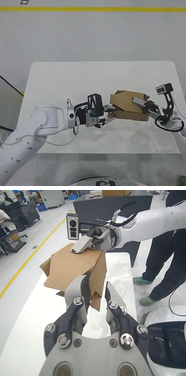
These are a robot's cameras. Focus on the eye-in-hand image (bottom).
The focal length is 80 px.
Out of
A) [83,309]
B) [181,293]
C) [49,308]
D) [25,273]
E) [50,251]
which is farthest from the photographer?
[50,251]

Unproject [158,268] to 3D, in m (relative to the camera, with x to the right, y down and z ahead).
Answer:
(0.680, -0.149, 0.832)

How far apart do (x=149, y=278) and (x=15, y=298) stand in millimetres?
2051

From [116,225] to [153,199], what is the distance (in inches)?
214.44

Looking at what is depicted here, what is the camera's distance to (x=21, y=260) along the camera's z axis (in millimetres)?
1966

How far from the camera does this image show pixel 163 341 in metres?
0.587

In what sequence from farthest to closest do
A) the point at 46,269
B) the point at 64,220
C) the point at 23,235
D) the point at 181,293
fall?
the point at 64,220
the point at 23,235
the point at 181,293
the point at 46,269

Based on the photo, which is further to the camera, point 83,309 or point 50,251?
point 50,251

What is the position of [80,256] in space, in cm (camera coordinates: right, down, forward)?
(-2.4, -5.1, 16.4)

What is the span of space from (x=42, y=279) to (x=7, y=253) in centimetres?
278.4

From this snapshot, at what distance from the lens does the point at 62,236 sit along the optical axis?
2.348m

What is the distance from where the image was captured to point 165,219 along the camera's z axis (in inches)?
10.05

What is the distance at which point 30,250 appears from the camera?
7.096 feet

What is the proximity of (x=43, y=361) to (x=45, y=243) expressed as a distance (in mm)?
2616

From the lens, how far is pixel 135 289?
1141 millimetres

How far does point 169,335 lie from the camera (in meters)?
0.597

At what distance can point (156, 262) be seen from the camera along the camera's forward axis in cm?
76.2

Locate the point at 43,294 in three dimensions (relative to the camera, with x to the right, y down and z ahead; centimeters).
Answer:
(-29.4, 6.5, 49.9)

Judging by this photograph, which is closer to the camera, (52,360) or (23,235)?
(52,360)

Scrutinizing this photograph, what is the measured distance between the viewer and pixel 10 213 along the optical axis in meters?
2.314

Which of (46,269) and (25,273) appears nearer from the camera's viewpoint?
(46,269)

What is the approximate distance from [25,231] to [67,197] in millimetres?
3820

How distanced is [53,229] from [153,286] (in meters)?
3.192
